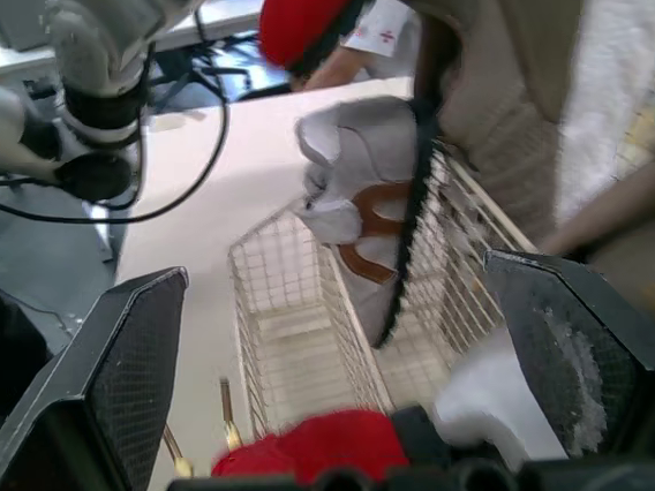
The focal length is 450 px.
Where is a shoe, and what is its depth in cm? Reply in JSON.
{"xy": [368, 148], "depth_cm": 21.4}
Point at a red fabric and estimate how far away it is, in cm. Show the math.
Pixel: (358, 439)
Opposite edges: (231, 451), (399, 443)
Span in the image = sqrt((399 - 231)**2 + (451 - 443)**2) = 168 px
Real span ~ 5.1 cm
Distance = focal length * real span / span in the image = 450 * 5.1 / 168 = 13.7 cm
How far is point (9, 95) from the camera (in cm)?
34.9
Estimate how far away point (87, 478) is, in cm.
6.3
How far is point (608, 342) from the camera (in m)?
0.064
